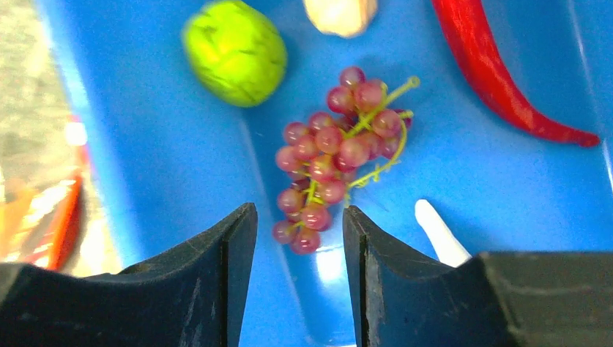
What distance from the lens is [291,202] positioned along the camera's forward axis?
0.763ft

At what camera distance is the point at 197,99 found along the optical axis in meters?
0.223

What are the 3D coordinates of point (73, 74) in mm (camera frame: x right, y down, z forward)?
(-116, -49, 158)

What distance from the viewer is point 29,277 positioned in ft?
0.116

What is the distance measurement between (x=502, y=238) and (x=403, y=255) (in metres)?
0.184

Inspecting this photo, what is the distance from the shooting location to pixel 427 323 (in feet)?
0.170

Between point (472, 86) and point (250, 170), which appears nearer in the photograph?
point (472, 86)

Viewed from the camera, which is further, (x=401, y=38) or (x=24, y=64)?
(x=24, y=64)

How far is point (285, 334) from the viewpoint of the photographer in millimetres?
254

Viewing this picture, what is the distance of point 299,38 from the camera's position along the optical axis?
247 millimetres

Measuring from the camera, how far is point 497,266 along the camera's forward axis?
1.31 inches

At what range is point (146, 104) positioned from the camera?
0.607 feet

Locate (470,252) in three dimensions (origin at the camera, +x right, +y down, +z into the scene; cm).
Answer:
(12.2, 5.9, 23.3)

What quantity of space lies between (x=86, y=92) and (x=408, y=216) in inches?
8.55

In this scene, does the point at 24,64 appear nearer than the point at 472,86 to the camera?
No

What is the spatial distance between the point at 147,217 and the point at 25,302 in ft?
0.486

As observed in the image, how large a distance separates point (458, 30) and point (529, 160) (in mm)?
102

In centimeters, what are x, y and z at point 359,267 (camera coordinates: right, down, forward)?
(1.7, 2.9, 9.8)

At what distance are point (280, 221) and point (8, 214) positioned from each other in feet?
1.096

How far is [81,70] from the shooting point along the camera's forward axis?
158 mm

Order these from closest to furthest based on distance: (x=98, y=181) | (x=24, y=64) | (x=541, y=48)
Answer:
(x=98, y=181)
(x=541, y=48)
(x=24, y=64)

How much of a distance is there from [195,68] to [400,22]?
5.78 inches

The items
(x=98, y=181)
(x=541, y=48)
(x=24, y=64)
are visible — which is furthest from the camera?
(x=24, y=64)
